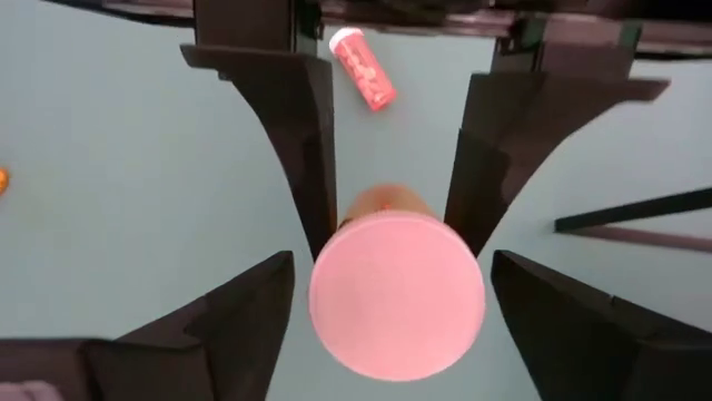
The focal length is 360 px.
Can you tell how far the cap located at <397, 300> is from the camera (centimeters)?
roughly 8.7 cm
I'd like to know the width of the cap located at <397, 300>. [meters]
roughly 0.045 m
